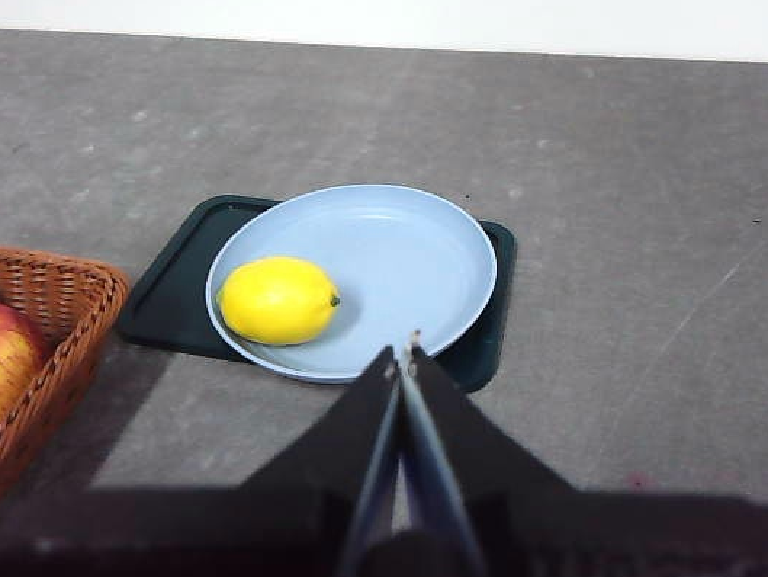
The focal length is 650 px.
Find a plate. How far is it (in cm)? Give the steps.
Location: (408, 259)
Edges: (212, 322), (487, 238)
Size in pixels = √((487 - 212)² + (322 - 238)²) = 288 px
True size ≈ 19.7 cm
Distance from the camera = focal length · true size / size in pixels = 650 · 19.7 / 288 = 44.5 cm
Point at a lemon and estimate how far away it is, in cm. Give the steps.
Location: (279, 300)
Edges: (217, 300), (338, 300)
Size in pixels = 338 - 217 = 121 px
True size ≈ 7.6 cm
Distance from the camera = focal length · true size / size in pixels = 650 · 7.6 / 121 = 40.8 cm
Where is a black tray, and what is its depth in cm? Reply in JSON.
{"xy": [163, 317], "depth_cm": 46.5}
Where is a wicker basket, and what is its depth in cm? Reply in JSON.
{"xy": [73, 297], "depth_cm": 43.0}
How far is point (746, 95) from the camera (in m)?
0.670
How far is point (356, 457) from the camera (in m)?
0.086
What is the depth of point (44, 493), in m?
0.370
